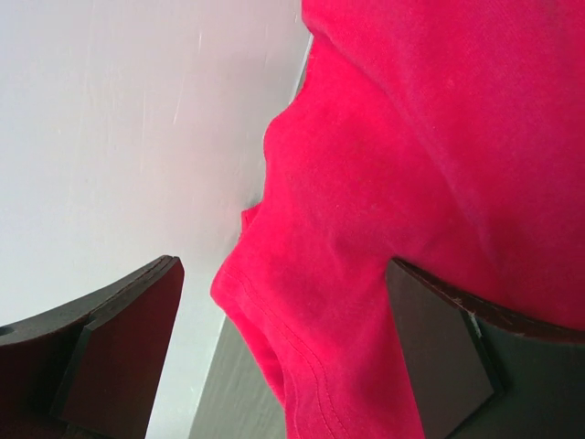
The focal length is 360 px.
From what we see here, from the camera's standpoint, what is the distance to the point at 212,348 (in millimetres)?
366

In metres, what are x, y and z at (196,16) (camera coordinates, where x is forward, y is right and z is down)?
(0.176, -0.048, -0.102)

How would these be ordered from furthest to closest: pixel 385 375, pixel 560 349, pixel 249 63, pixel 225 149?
pixel 225 149 > pixel 249 63 > pixel 385 375 > pixel 560 349

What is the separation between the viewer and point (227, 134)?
0.225 metres

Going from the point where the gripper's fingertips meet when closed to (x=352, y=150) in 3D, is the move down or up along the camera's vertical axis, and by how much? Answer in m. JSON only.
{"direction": "up", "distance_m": 0.045}

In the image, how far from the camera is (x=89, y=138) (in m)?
0.187

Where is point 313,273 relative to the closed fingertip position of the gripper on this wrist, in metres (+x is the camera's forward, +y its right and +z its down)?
(0.008, 0.012, 0.004)

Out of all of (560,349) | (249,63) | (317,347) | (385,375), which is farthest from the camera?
(249,63)

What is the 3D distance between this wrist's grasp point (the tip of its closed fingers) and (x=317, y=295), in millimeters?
22

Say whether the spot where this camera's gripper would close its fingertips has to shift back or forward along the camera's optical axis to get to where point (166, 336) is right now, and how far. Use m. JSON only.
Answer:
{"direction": "back", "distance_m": 0.019}

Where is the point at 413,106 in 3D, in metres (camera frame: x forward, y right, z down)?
(0.113, 0.038, -0.036)

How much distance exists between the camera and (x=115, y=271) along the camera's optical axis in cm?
25.0

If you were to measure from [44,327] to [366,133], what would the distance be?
0.113 metres

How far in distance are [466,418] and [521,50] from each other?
95mm

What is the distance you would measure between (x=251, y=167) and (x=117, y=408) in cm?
18.0

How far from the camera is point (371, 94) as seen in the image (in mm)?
132

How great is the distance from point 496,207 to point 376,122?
0.168 ft

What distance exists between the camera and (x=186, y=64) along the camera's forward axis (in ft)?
0.616

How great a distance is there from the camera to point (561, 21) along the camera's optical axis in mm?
89

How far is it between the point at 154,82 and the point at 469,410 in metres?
0.193

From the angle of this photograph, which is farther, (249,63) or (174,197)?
(174,197)

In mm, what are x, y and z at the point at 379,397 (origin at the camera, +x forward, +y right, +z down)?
(145, 35, 71)

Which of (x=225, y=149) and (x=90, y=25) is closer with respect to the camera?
(x=90, y=25)

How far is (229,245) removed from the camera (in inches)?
11.34

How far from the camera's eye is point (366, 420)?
0.482ft

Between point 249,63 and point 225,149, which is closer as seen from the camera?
point 249,63

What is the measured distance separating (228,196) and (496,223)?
18.6cm
